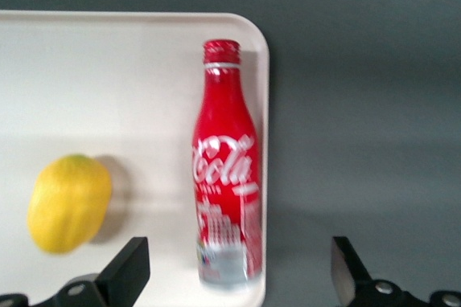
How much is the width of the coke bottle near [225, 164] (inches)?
2.0in

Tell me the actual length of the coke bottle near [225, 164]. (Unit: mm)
186mm

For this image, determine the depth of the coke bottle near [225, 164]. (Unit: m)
0.227m

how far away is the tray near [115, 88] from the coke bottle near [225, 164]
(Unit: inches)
5.0in

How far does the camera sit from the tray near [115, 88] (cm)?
27.1cm

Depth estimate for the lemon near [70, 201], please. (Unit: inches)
9.2in

